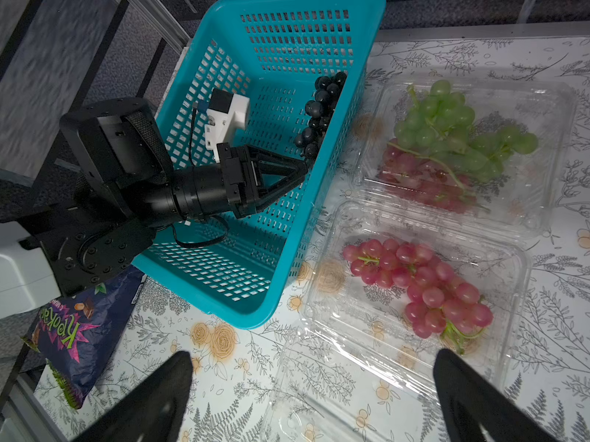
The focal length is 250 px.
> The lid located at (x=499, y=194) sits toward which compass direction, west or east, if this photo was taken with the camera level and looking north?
East.
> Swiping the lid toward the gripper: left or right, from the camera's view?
Left.
